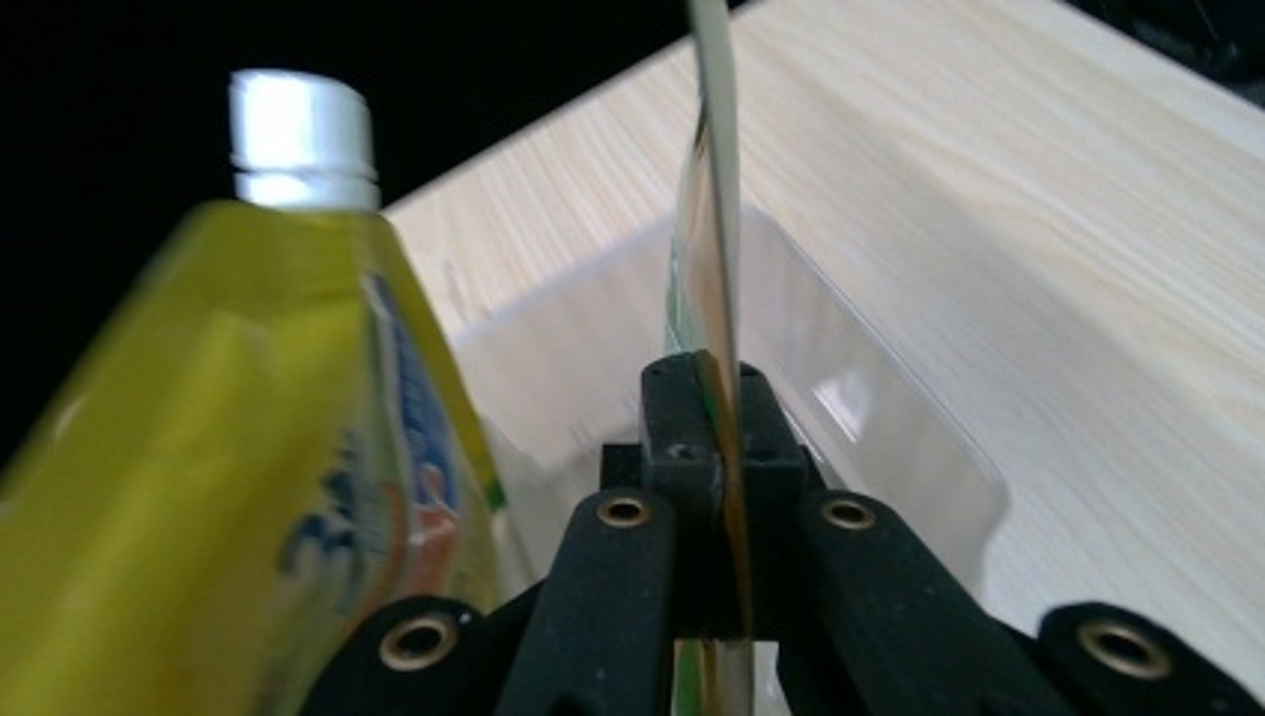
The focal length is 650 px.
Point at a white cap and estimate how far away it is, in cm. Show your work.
Position in the image: (302, 141)
Edges: (304, 73), (304, 207)
Apparent span = 207 − 73 = 134 px
Actual span ≈ 2.2 cm
Distance from the camera = focal length × actual span ÷ apparent span = 650 × 2.2 ÷ 134 = 10.7 cm
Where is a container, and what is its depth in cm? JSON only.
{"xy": [857, 404], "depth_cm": 20.4}
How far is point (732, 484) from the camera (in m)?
0.078
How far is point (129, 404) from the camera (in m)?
0.075
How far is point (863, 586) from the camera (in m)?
0.060
